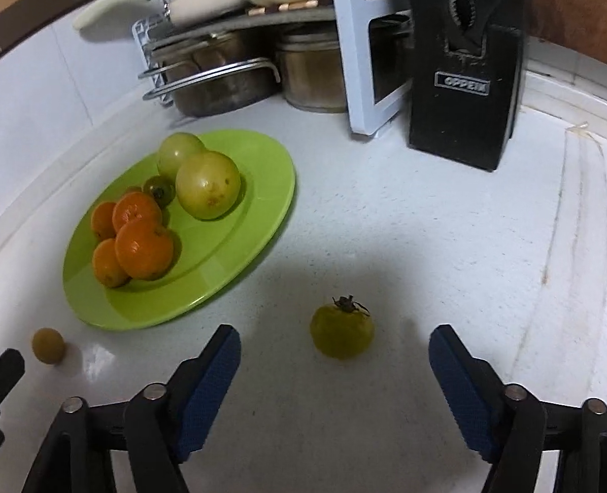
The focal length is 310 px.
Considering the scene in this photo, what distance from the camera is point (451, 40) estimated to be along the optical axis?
0.170m

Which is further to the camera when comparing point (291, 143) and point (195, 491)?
point (291, 143)

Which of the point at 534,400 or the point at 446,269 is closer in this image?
the point at 534,400

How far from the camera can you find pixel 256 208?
218 mm

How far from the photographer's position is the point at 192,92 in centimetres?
36.5

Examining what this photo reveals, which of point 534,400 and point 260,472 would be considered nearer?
point 534,400

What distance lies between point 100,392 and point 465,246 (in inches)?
10.03

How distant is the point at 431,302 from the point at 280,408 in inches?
3.83

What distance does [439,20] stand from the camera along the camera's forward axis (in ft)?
0.535

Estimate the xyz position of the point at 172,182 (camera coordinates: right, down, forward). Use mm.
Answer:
(-118, -56, 259)

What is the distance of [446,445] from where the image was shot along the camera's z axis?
10.9 centimetres

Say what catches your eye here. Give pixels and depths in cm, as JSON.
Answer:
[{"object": "two-tier metal rack", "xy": [241, 23], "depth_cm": 24.2}, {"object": "black knife block", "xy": [463, 61], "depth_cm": 17.5}, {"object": "dark dried stem", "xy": [345, 304], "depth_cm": 14.2}]

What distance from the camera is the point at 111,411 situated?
68 mm

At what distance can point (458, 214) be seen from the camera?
19.6 cm

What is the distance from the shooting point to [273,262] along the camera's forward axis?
0.200 meters

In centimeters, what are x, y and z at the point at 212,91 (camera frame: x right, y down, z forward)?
(-12.2, -20.1, 36.1)

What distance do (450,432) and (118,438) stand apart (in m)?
0.131

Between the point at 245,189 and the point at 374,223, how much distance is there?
4.13 inches
